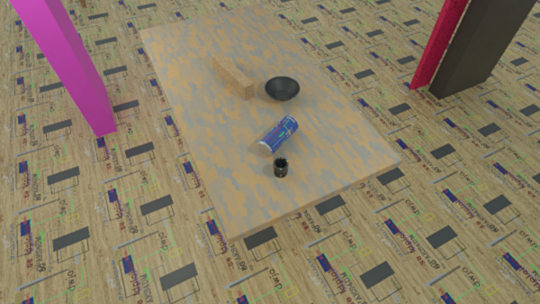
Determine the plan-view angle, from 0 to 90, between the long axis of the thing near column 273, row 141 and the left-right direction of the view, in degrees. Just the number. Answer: 52
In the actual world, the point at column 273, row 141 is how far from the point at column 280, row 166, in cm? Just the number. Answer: 7.2
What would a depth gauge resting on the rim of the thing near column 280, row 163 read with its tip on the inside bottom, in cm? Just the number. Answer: 3.7
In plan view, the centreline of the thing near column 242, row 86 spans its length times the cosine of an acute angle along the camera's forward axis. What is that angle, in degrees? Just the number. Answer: 35
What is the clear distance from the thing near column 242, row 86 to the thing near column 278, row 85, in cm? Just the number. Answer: 3.4
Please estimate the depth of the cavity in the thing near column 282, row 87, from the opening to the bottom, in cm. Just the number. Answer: 3.2
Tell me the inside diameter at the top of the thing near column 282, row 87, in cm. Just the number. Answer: 10.9
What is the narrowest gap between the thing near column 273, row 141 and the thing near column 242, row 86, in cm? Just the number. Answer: 15.6
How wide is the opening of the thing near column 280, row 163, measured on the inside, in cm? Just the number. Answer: 3.2
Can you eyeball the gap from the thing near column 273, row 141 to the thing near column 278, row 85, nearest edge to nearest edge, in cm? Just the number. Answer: 7.3
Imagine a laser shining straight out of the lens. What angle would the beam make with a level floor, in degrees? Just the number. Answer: 52
